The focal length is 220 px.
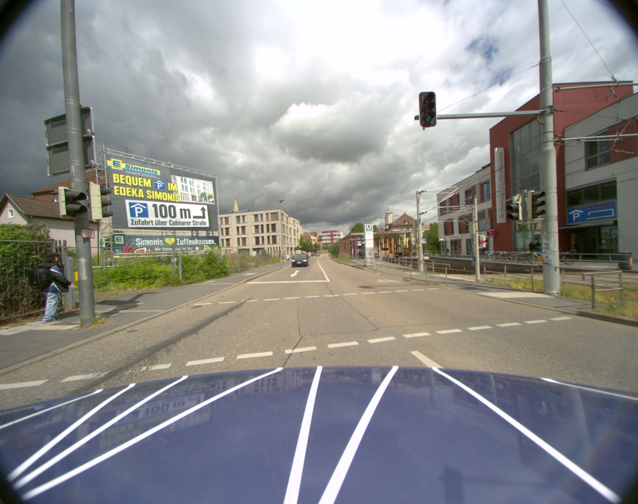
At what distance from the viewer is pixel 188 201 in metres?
15.1

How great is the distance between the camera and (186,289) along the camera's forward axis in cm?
1082

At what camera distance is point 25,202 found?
1778 cm

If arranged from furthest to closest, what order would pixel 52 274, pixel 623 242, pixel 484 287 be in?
pixel 623 242
pixel 484 287
pixel 52 274

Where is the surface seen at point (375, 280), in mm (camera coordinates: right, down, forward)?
(3211, 1496, 12902)

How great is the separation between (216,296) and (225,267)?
6358mm

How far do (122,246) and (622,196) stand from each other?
3471cm

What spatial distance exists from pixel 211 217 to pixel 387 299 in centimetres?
1416

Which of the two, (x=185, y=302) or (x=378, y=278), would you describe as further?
(x=378, y=278)

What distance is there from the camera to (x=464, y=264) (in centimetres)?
2576

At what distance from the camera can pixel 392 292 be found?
9.04 metres

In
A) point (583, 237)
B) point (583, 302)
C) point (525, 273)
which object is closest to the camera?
point (583, 302)

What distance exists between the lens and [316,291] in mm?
9682

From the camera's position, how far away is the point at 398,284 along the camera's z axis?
1108 centimetres

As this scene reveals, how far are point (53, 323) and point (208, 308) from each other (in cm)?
342

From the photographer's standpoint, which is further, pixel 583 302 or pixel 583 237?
pixel 583 237

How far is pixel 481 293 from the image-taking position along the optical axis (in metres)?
8.17

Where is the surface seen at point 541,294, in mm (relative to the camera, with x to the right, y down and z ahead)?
(7563, 1362, 7661)

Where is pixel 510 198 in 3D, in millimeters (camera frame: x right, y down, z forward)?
(22066, -6432, 25991)

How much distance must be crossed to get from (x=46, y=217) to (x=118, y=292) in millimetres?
15607

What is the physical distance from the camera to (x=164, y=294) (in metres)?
9.60

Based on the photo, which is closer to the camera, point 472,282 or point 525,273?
point 472,282

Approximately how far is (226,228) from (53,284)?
223 ft
